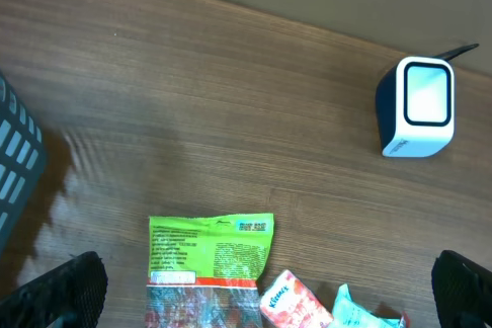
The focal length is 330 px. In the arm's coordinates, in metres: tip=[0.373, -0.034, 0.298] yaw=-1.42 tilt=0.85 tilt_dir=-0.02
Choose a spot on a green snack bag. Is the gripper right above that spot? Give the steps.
Green snack bag: pixel (212, 264)
Going straight down, the gripper lands at: (219, 278)
Error right in the image ≈ -0.009 m
Error up in the image ≈ 0.015 m
Image right, in the arm's axes = (cos(yaw), sin(yaw)) = (cos(-1.42), sin(-1.42)) = (0.150, -0.989)
Image up, in the arm's axes = (-sin(yaw), cos(yaw)) = (0.989, 0.150)
Move = error right × image right + error up × image up = -0.009 × (0.150, -0.989) + 0.015 × (0.989, 0.150) = (0.013, 0.011) m
Target = tip + move = (0.373, -0.034) + (0.013, 0.011) = (0.386, -0.023) m
Length of the move = √(0.013² + 0.011²) = 0.017 m
Lined up (within 0.02 m)? 0.017 < 0.02, so yes
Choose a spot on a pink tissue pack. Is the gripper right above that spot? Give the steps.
Pink tissue pack: pixel (294, 305)
Going straight down, the gripper lands at: (219, 278)
Error right in the image ≈ 0.082 m
Error up in the image ≈ -0.027 m
Image right, in the arm's axes = (cos(yaw), sin(yaw)) = (cos(-1.42), sin(-1.42)) = (0.150, -0.989)
Image up, in the arm's axes = (-sin(yaw), cos(yaw)) = (0.989, 0.150)
Move = error right × image right + error up × image up = 0.082 × (0.150, -0.989) + (-0.027) × (0.989, 0.150) = (-0.014, -0.085) m
Target = tip + move = (0.373, -0.034) + (-0.014, -0.085) = (0.359, -0.119) m
Length of the move = √((-0.014)² + (-0.085)²) = 0.086 m
Lined up (within 0.02 m)? 0.086 ≥ 0.02, so no
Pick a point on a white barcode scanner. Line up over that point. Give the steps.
White barcode scanner: pixel (417, 107)
Going straight down, the gripper lands at: (219, 278)
Error right in the image ≈ 0.243 m
Error up in the image ≈ 0.212 m
Image right, in the arm's axes = (cos(yaw), sin(yaw)) = (cos(-1.42), sin(-1.42)) = (0.150, -0.989)
Image up, in the arm's axes = (-sin(yaw), cos(yaw)) = (0.989, 0.150)
Move = error right × image right + error up × image up = 0.243 × (0.150, -0.989) + 0.212 × (0.989, 0.150) = (0.246, -0.209) m
Target = tip + move = (0.373, -0.034) + (0.246, -0.209) = (0.619, -0.243) m
Length of the move = √(0.246² + (-0.209)²) = 0.323 m
Lined up already (within 0.02 m)? 0.323 ≥ 0.02, so no
